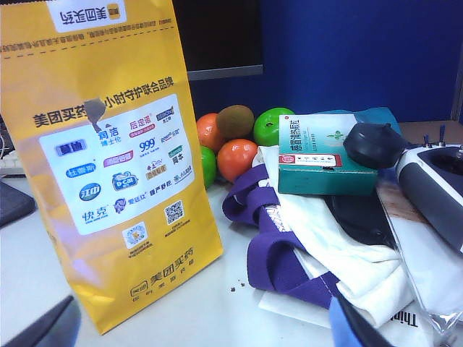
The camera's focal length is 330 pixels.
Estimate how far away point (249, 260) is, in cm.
31.9
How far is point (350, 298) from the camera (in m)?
0.280
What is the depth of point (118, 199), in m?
0.264
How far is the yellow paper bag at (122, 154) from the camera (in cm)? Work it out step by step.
True size ≈ 14.3 cm
Edges: (26, 174), (197, 140)
Size in pixels = √((197 − 26)² + (174 − 140)²) = 174 px
Distance from the camera = focal length × true size ÷ size in pixels = 330 × 14.3 ÷ 174 = 27.1 cm
